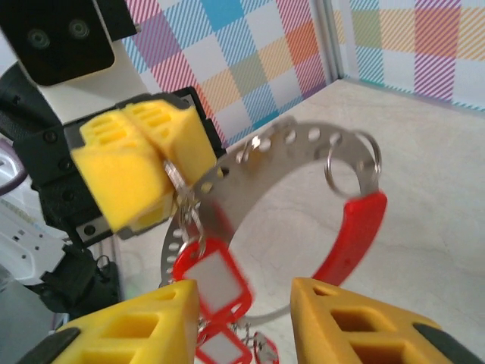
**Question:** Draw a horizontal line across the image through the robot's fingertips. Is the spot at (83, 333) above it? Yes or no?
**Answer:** no

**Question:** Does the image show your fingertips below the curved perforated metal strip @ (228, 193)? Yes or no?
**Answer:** yes

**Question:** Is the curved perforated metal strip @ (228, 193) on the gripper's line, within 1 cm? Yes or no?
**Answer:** no

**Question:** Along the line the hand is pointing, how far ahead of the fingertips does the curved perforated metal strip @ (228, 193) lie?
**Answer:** 1.2 in

